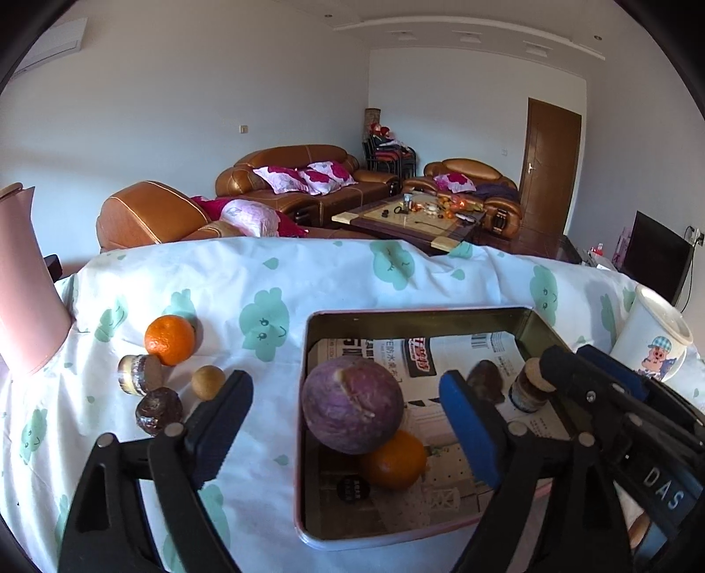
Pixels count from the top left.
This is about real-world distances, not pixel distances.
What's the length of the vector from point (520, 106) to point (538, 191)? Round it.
Around 5 feet.

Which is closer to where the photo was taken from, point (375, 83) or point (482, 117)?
point (482, 117)

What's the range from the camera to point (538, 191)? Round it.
10 feet from the camera.

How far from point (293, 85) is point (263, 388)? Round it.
About 12 feet, straight-line.

